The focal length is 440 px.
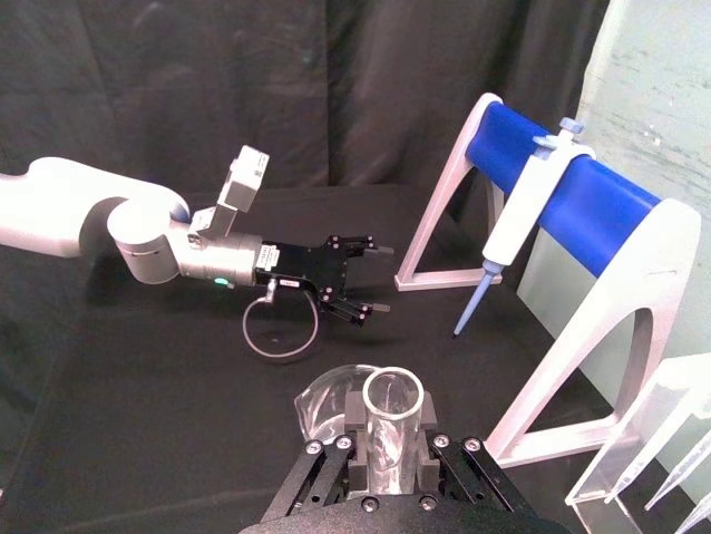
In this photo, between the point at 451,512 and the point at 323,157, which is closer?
the point at 451,512

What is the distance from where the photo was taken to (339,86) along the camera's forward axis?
2.682 ft

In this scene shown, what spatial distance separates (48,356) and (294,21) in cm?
93.3

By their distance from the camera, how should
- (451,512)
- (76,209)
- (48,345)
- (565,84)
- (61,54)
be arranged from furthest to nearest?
(48,345), (565,84), (61,54), (76,209), (451,512)

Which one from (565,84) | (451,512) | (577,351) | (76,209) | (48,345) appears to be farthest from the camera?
(48,345)

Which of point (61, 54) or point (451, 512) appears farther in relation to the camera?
point (61, 54)

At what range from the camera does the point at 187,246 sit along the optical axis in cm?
45.4

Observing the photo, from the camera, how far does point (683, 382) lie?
28.8cm

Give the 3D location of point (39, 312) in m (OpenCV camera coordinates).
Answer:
(-0.698, 0.101, 0.959)

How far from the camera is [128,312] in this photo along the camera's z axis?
0.568 meters

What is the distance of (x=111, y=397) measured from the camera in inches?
18.19

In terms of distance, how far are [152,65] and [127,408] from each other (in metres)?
0.568

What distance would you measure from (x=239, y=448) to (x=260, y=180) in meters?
0.259

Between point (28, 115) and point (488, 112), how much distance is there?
76.0 centimetres

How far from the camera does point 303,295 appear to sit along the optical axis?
616 millimetres

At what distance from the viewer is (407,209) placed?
856mm

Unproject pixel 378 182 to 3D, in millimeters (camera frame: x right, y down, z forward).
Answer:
(49, -183, 948)

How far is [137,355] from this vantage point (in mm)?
511

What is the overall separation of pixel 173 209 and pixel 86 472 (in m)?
0.271

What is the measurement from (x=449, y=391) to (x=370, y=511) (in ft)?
1.401

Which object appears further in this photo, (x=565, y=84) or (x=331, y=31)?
(x=565, y=84)

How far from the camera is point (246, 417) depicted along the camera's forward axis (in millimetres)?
454

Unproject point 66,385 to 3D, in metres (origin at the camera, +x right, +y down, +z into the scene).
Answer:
(-0.313, 0.128, 0.470)
